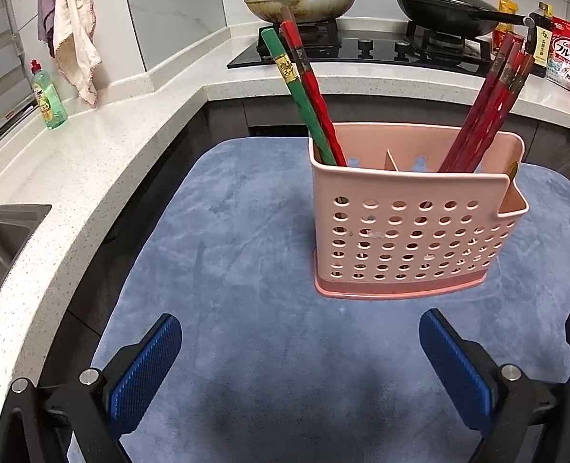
Query: How much farther away does pixel [189, 81] sit than pixel [245, 333] (inches)?
Result: 13.3
Query: How much farther away does pixel [89, 113] sit than pixel [322, 130] (inches)?
Result: 16.2
Query: How much farther away does pixel [449, 134] sit than pixel [447, 365] (inches)?
Result: 4.6
Query: Determine whether pixel [409, 138] is positioned at a distance of less than 4 in from the camera.
Result: nope
Query: Taking depth into account, what's the distance between pixel [447, 365] and pixel [409, 138] (inches)?
Result: 7.0
